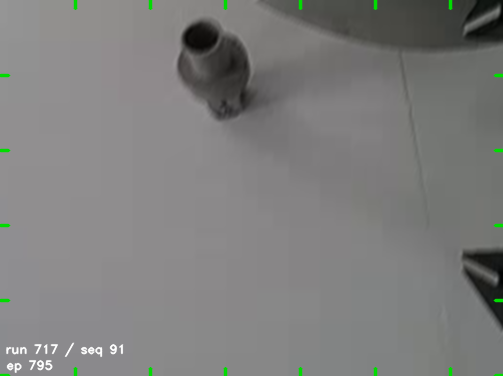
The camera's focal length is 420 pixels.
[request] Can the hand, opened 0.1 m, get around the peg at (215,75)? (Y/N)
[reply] Y
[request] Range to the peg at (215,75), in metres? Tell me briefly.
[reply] Depth: 0.377 m.
